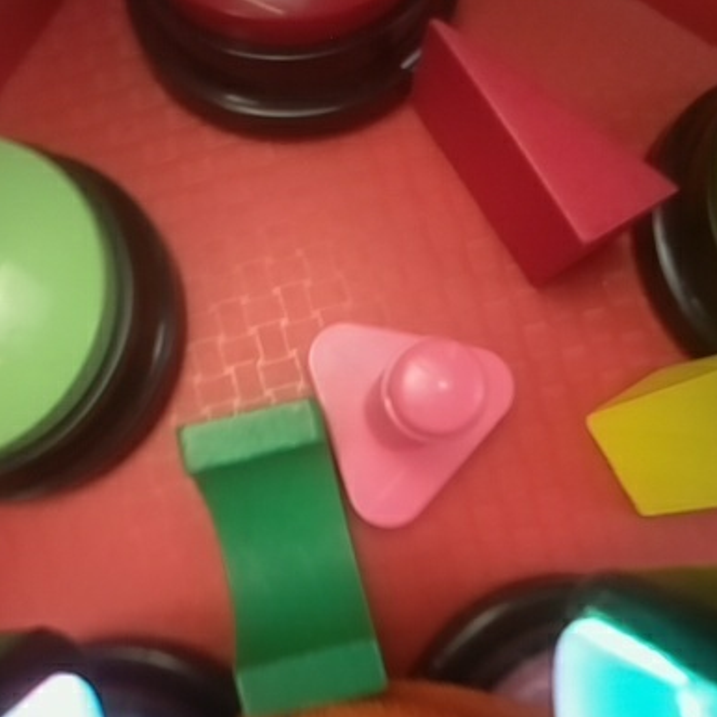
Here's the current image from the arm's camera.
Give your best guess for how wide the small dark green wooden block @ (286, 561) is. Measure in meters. 0.029
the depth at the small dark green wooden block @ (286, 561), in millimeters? 139
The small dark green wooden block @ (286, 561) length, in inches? 2.4
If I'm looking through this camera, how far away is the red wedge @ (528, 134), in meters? 0.129
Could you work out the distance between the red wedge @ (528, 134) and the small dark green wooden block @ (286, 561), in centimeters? 10.8
